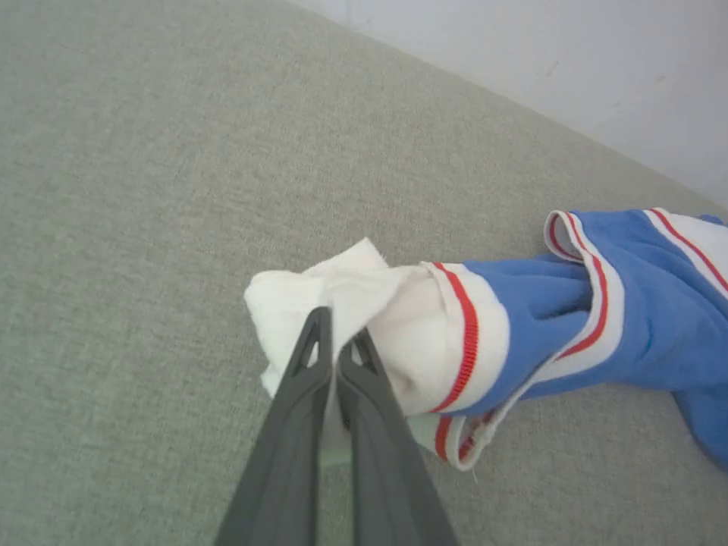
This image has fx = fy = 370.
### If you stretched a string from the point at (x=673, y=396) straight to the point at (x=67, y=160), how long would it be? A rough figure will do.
About 34 cm.

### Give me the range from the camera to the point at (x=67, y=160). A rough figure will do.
Depth: 16 cm.

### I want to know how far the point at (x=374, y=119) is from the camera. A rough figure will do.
That's 25 cm.

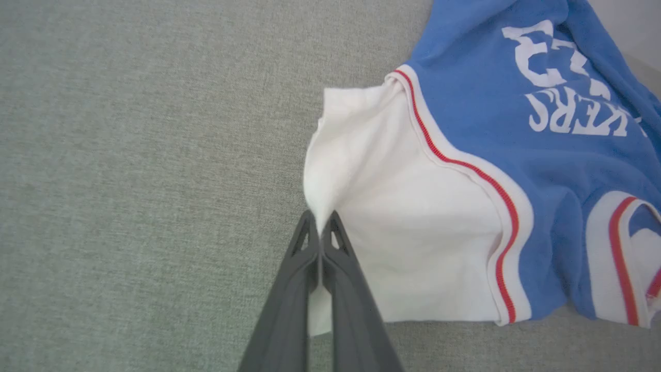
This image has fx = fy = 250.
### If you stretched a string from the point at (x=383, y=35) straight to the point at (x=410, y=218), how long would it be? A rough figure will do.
About 15 cm.

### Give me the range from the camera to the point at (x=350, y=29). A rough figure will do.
Depth: 19 cm.

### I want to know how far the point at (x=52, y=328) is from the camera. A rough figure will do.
That's 11 cm.

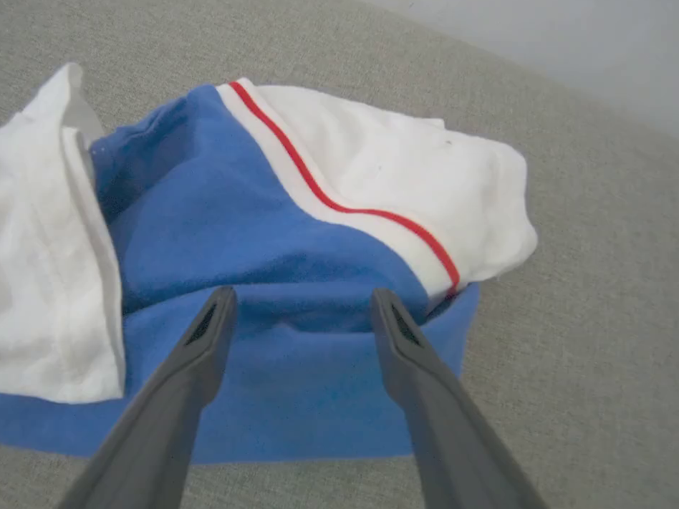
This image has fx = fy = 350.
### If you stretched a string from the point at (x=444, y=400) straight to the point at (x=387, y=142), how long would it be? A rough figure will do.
About 14 cm.

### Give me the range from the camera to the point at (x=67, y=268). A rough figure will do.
Depth: 11 cm.

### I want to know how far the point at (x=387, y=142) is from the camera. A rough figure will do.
That's 18 cm.

